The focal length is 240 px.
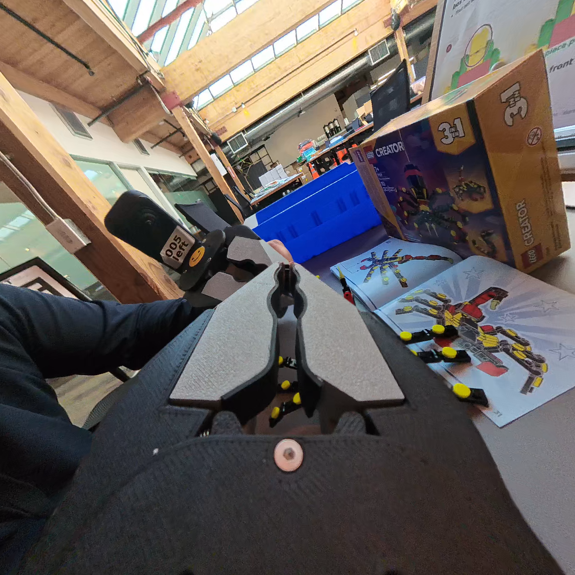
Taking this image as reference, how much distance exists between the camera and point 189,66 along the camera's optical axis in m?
4.463

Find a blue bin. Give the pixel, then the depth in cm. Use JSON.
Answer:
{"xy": [314, 217], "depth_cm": 41.8}

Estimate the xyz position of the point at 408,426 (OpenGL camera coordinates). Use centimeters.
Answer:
(2.9, -3.3, -5.9)

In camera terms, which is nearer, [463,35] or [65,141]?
[463,35]

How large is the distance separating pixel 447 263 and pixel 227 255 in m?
0.218

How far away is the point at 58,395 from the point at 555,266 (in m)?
3.900

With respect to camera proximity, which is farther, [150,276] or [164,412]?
[150,276]

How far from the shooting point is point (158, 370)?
7.1 centimetres

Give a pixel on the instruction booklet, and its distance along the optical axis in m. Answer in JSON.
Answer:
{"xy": [487, 311], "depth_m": 0.183}

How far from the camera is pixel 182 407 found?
0.062m

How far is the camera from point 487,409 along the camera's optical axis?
13.6cm

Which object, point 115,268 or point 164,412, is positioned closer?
point 164,412

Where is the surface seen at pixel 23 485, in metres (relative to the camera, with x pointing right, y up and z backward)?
(-0.266, -0.199, -0.244)

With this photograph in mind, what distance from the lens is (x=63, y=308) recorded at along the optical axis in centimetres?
35.7

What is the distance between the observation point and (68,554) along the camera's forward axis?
0.038 m

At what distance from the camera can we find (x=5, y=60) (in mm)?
2801

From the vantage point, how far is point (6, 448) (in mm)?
245

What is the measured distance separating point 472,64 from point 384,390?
348mm

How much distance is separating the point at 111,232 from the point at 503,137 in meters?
0.295
